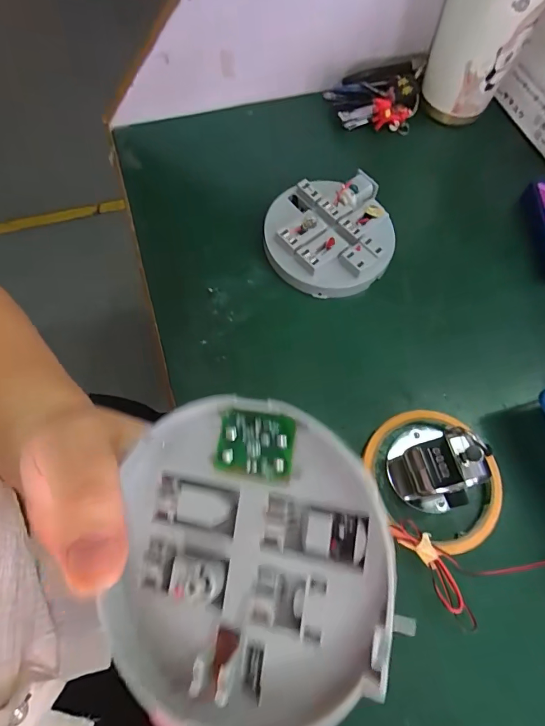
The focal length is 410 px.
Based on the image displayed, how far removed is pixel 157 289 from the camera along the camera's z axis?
32.0 cm

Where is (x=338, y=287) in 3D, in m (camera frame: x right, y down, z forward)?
(0.051, -0.058, 0.314)

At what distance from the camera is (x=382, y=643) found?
117mm

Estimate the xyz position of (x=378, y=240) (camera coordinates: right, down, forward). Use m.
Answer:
(0.083, -0.096, 0.318)

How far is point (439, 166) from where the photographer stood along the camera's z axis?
1.380 feet

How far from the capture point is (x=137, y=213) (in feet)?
1.076

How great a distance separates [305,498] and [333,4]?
16.01 inches

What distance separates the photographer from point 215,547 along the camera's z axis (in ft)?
0.491

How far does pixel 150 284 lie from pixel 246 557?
0.232 meters

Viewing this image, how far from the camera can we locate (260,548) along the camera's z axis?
0.145 meters

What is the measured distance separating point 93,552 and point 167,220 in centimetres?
27.3

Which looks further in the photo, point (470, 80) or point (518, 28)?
point (470, 80)

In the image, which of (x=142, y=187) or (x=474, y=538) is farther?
(x=142, y=187)

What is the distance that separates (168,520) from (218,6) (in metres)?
0.369

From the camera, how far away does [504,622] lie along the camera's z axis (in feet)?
0.786

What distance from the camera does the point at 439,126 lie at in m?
0.408

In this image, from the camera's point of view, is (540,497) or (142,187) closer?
(540,497)

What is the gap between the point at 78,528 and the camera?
0.431ft

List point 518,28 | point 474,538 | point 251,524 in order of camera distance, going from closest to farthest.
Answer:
point 251,524
point 474,538
point 518,28

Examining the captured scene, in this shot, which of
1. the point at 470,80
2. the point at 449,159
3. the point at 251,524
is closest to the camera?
the point at 251,524

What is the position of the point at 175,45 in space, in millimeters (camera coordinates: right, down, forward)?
(-78, -255, 332)

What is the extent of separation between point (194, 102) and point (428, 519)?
1.322 ft

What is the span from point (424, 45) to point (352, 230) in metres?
0.226
